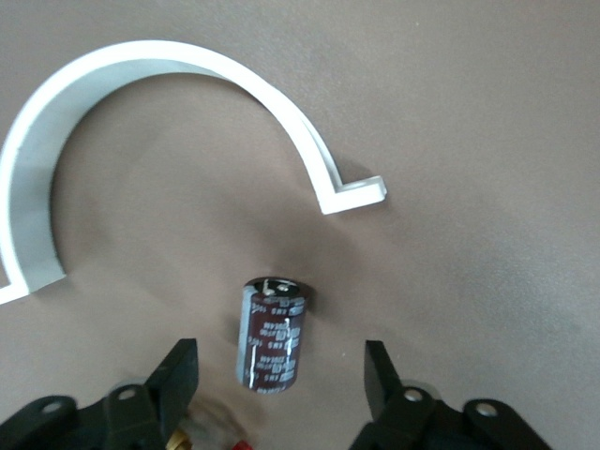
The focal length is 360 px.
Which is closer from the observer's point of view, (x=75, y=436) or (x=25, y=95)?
(x=75, y=436)

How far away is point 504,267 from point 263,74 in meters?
0.143

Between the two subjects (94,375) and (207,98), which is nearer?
(207,98)

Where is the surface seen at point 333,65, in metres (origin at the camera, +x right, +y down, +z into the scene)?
(0.013, -0.072, 0.160)

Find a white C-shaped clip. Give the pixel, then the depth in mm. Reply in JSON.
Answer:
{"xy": [153, 58], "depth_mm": 155}

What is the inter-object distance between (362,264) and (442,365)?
2.60 inches

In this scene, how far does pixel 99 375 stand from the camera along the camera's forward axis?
207mm

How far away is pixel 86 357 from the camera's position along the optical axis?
8.11 inches

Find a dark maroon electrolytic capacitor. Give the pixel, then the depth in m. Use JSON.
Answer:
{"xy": [275, 334], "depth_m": 0.159}

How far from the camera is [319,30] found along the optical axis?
0.158 m

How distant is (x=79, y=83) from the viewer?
15.8 centimetres

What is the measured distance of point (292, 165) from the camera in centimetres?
17.1

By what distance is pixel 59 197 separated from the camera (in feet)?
0.617

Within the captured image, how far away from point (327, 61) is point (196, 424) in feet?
0.667

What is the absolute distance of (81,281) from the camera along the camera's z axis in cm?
19.7

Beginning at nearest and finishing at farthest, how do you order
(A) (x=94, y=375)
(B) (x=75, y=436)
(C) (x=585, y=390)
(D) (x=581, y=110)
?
(B) (x=75, y=436), (D) (x=581, y=110), (C) (x=585, y=390), (A) (x=94, y=375)

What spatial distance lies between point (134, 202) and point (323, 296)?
0.107 m

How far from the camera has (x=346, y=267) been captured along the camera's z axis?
178 millimetres

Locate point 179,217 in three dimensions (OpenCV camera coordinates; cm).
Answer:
(-6.2, -0.6, 18.2)
